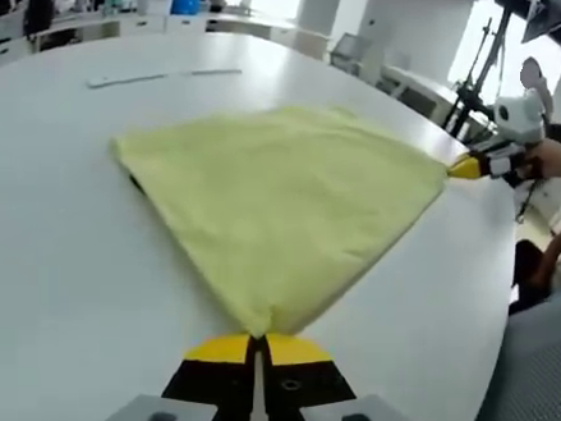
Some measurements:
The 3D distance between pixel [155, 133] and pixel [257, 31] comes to 117.5 inches.
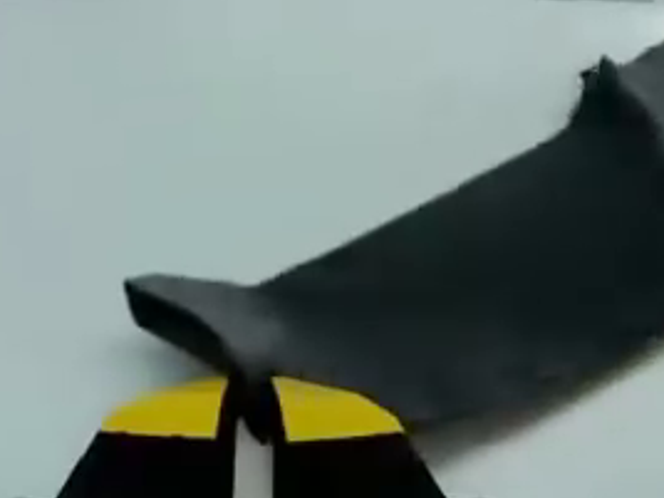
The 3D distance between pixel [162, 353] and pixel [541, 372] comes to 5.8 inches.
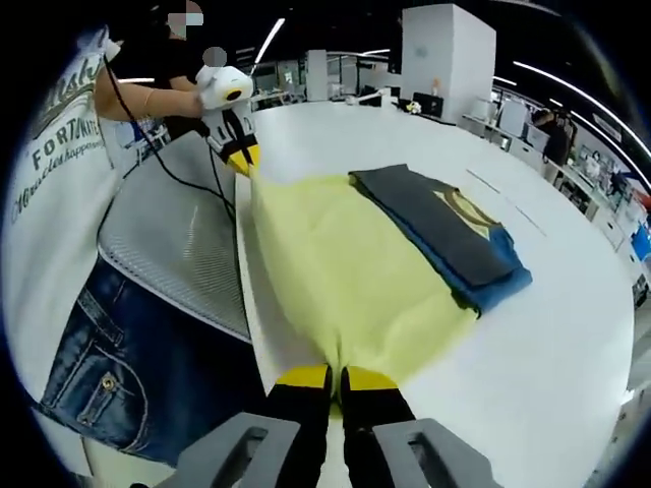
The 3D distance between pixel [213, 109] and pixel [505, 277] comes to 18.5 inches.
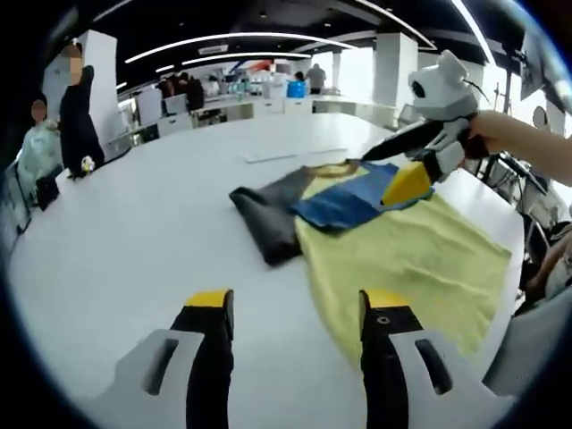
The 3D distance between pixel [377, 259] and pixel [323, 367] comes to 5.8 inches.
